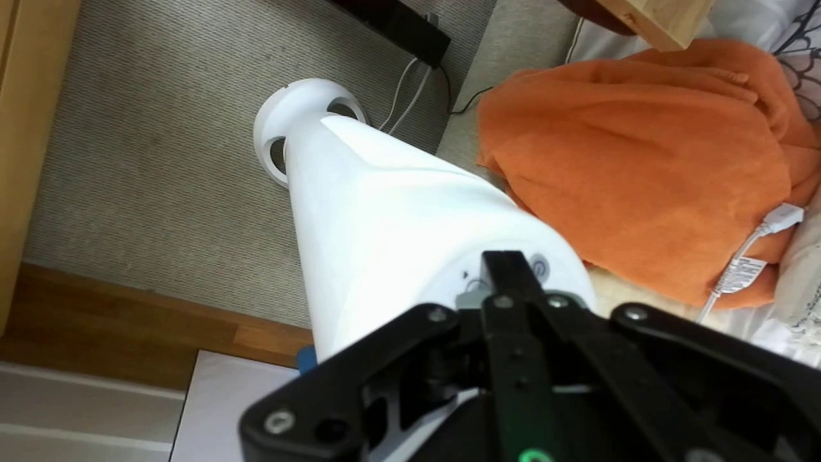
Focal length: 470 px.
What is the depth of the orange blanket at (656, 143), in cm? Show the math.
Physical span ≈ 27.3 cm
Endpoints: (580, 63), (747, 237)
Span in pixels = √((747 - 580)² + (237 - 63)²) = 241 px
Distance = focal length × physical span / span in pixels = 470 × 27.3 / 241 = 53.2 cm
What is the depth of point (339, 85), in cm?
103.9
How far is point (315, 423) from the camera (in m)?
0.085
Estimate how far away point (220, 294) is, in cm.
110.3
